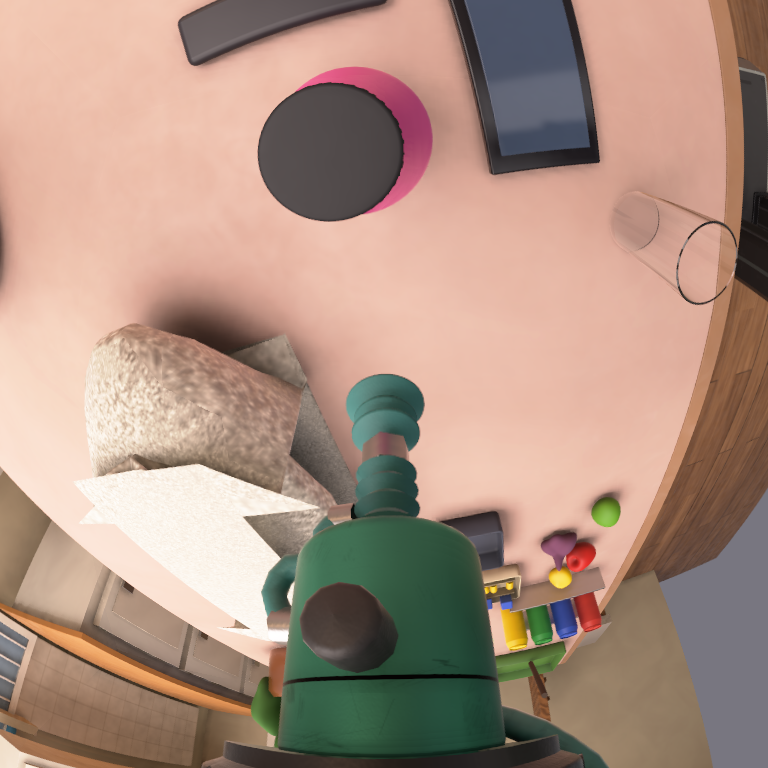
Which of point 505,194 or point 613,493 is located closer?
point 505,194

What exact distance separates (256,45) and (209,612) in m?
1.160

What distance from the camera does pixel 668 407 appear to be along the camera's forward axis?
0.441m

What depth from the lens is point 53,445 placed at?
1.565ft

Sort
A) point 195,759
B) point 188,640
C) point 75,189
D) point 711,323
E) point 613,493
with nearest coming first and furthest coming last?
1. point 75,189
2. point 711,323
3. point 613,493
4. point 188,640
5. point 195,759

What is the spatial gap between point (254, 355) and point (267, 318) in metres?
0.040

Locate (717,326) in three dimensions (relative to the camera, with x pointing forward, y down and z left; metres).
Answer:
(0.360, -0.071, -0.412)

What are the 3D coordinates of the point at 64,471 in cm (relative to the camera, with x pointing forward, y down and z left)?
(51.6, 15.3, 55.7)

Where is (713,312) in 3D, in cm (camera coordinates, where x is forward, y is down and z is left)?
(35.0, -8.5, -39.4)

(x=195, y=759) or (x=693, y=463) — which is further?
(x=195, y=759)

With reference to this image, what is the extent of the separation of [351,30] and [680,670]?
150.57 inches

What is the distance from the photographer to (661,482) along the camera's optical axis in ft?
1.787

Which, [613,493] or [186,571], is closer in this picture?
[186,571]

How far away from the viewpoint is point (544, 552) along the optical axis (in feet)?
2.150

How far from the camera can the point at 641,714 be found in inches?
68.65

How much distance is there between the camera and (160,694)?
2123 millimetres

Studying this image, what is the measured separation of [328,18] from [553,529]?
2.427 feet

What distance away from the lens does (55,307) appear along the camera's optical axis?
1.106 feet

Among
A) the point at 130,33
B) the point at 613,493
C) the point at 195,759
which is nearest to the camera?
the point at 130,33

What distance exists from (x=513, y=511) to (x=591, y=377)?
0.257m

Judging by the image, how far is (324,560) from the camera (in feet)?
0.213

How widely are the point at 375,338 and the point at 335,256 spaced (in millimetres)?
90

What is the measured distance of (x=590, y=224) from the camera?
0.304m
